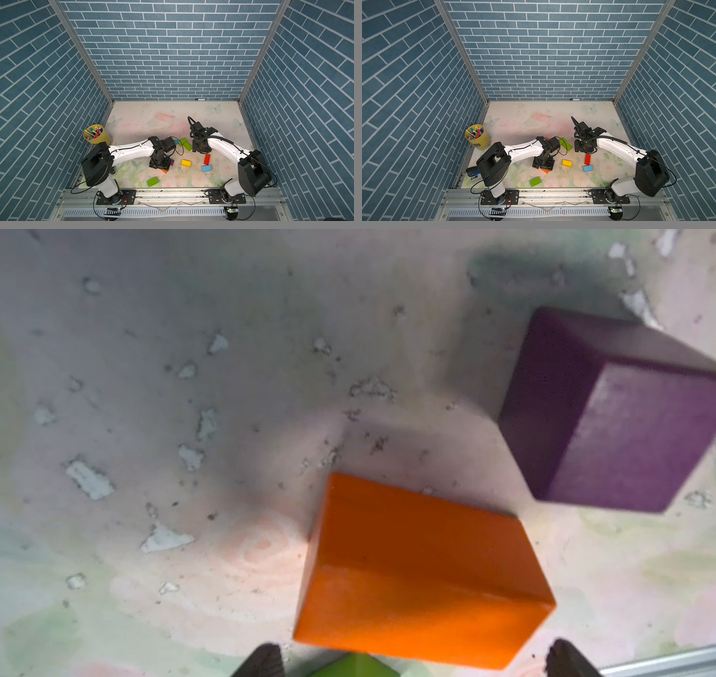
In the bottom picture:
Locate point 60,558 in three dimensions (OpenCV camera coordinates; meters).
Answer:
(-0.084, 0.027, 0.125)

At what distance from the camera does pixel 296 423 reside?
0.094m

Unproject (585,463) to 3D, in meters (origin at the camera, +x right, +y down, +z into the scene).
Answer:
(0.041, 0.002, 0.062)

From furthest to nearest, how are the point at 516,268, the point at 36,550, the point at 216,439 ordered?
the point at 36,550 → the point at 216,439 → the point at 516,268

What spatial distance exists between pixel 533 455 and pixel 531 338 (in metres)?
0.023

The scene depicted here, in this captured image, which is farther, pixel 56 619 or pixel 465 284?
pixel 56 619

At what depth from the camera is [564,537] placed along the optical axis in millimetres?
112

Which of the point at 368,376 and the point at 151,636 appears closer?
the point at 368,376

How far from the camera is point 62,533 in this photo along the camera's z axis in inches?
4.68

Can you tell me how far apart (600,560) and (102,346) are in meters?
0.150

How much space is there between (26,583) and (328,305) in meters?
0.125

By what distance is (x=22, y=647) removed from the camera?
15.2cm

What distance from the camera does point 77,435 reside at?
99 millimetres

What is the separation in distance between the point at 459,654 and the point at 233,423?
0.260 ft

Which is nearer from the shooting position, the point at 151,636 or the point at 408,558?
the point at 408,558

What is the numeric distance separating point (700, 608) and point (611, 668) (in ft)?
0.156

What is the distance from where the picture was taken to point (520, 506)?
0.346 feet

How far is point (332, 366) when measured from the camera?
85 mm

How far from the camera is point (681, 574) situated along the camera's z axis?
0.394 ft

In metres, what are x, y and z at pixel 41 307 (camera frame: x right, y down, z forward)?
(-0.061, -0.027, 0.082)

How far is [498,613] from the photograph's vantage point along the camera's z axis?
88 mm

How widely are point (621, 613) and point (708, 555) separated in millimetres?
37

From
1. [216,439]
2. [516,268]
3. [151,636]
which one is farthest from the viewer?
[151,636]
